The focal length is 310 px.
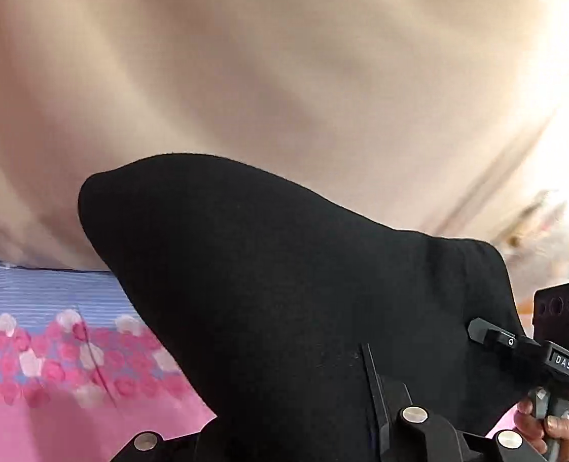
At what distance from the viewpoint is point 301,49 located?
236 millimetres

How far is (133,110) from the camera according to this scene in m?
0.219

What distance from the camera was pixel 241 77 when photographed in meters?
0.238

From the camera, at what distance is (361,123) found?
12.52 inches

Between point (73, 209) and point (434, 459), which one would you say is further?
point (73, 209)

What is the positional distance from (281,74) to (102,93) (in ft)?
0.485

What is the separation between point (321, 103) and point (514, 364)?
288 millimetres

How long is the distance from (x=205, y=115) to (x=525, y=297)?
0.795 m

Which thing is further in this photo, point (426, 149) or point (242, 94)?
point (426, 149)

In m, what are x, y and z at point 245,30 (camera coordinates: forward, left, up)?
(0.208, 0.036, 0.157)

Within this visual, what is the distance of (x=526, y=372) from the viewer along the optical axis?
17.8 centimetres

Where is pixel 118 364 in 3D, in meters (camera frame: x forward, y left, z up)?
(0.331, 0.215, -0.157)

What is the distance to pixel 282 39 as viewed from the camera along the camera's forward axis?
0.223 m

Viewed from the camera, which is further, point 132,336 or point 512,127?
point 512,127

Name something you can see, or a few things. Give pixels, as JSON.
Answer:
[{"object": "pink floral bed", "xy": [24, 445]}, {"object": "black pants", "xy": [277, 303]}]

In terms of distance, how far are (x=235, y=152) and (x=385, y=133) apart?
0.570 ft

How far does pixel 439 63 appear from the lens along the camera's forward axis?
0.972ft

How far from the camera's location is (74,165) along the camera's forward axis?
238 mm
